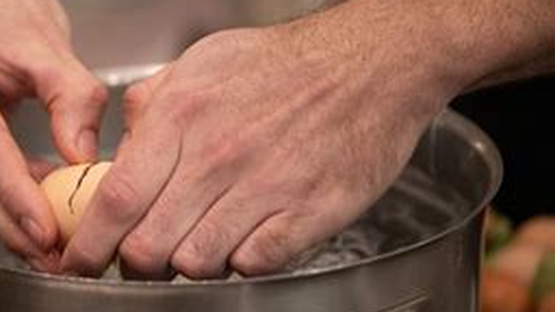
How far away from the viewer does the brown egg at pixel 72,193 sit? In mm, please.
1195 millimetres.
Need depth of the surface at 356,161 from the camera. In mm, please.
1143 millimetres.
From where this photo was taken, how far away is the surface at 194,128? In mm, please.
1137 millimetres.
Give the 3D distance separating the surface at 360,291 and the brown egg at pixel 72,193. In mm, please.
187 millimetres.
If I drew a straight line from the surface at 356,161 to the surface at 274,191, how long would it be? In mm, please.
48 millimetres.
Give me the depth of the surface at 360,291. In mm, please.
1075 millimetres.
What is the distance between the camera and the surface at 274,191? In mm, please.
1129 millimetres.
